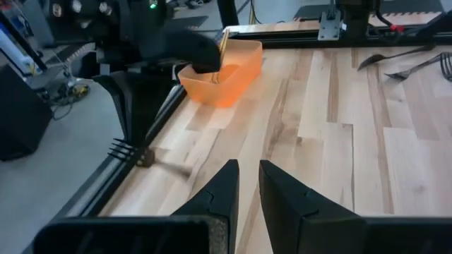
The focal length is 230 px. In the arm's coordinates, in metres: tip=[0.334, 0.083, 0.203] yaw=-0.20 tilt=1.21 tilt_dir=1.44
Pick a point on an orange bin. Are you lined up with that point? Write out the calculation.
Orange bin: pixel (219, 95)
Spot straight below the gripper: below the image
Gap right in the image: about -0.057 m
Gap up in the image: about 0.323 m
Image right, in the arm's axes = (cos(yaw), sin(yaw)) = (cos(-0.20), sin(-0.20)) = (0.980, -0.199)
Image up, in the arm's axes = (-sin(yaw), cos(yaw)) = (0.199, 0.980)
Move = gap right * image right + gap up * image up = -0.057 * (0.980, -0.199) + 0.323 * (0.199, 0.980) = (0.008, 0.328) m
Target = tip + move = (0.334, 0.083) + (0.008, 0.328) = (0.342, 0.411) m
Length of the move = sqrt(0.008^2 + 0.328^2) = 0.328 m
Lined up (within 0.02 m)? 0.328 >= 0.02, so no
